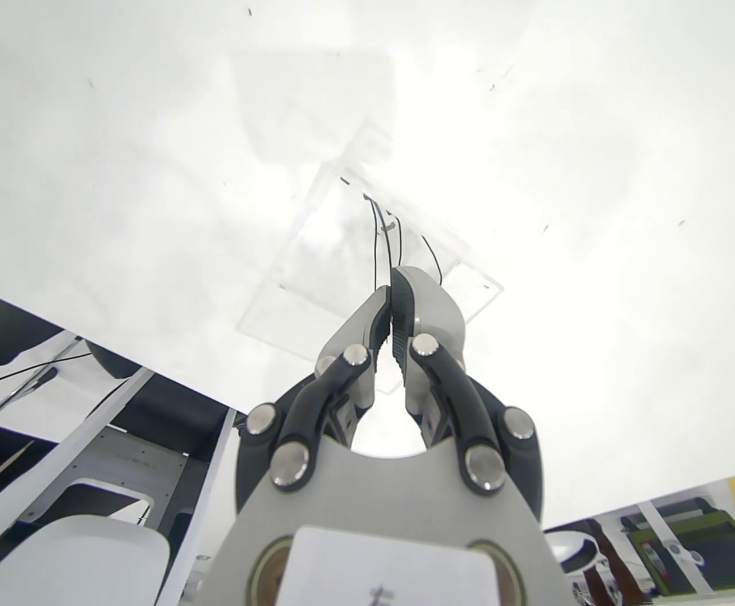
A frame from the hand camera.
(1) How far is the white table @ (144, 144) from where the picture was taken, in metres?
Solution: Somewhere near 0.121 metres.
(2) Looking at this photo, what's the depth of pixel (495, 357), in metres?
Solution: Pixel (495, 357) sits about 0.201 metres away.
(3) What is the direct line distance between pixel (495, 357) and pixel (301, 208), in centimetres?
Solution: It comes to 17.6 centimetres.
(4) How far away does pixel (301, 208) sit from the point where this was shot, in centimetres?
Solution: That's 13.8 centimetres.
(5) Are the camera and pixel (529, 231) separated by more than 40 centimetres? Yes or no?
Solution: no
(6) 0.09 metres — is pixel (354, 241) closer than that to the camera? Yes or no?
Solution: no
